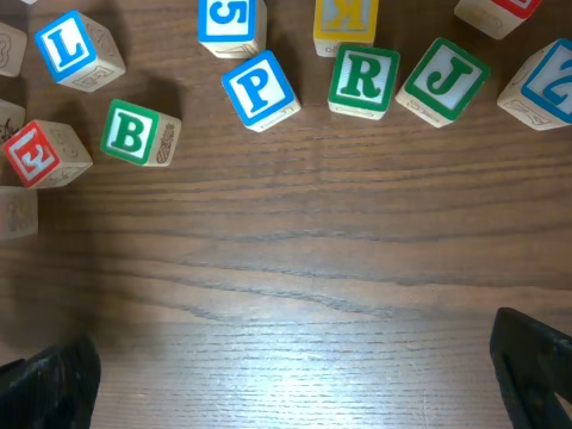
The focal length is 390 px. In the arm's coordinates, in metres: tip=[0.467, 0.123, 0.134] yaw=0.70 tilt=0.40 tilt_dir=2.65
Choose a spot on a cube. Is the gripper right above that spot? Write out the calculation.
Cube: pixel (448, 76)
Spot straight below the gripper: (319, 257)
Error right in the picture ≈ 0.062 m
Error up in the picture ≈ 0.094 m
Picture right, in the arm's axes = (cos(yaw), sin(yaw)) = (cos(0.70), sin(0.70)) = (0.765, 0.644)
Picture up, in the arm's axes = (-sin(yaw), cos(yaw)) = (-0.644, 0.765)
Move = error right * picture right + error up * picture up = 0.062 * (0.765, 0.644) + 0.094 * (-0.644, 0.765) = (-0.013, 0.112) m
Goal = tip + move = (0.467, 0.123) + (-0.013, 0.112) = (0.454, 0.235) m
Length of the move = sqrt((-0.013)^2 + 0.112^2) = 0.113 m
Lined up (within 0.02 m)? 0.113 >= 0.02, so no
